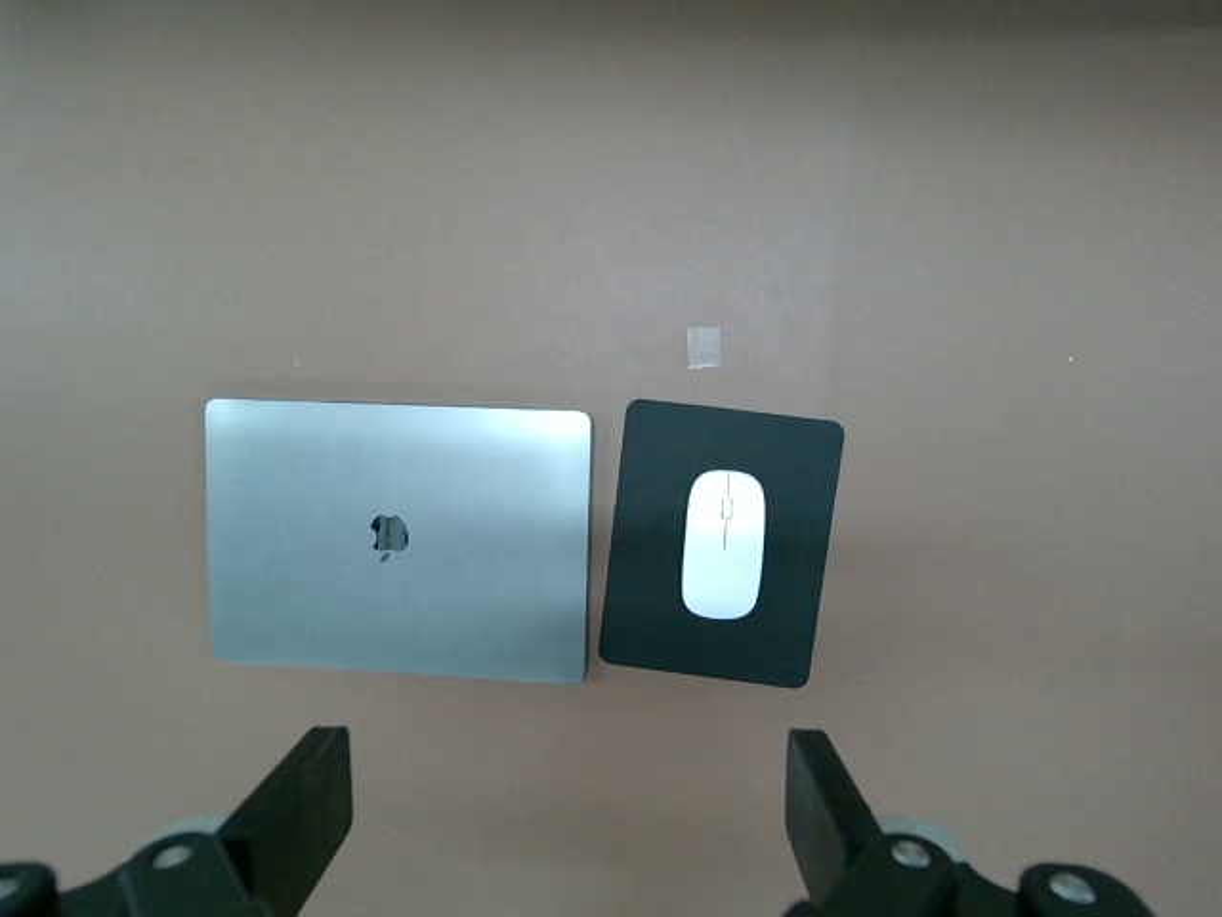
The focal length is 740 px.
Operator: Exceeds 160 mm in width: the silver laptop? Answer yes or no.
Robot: Yes.
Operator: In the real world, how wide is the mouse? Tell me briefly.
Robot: 59 mm or so.
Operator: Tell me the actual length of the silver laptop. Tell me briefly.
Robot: Somewhere around 301 mm.
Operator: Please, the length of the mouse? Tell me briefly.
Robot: About 114 mm.
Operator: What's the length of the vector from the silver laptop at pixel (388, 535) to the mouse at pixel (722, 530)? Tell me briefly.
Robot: roughly 255 mm
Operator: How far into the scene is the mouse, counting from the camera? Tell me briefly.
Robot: The camera is 559 mm from the mouse.
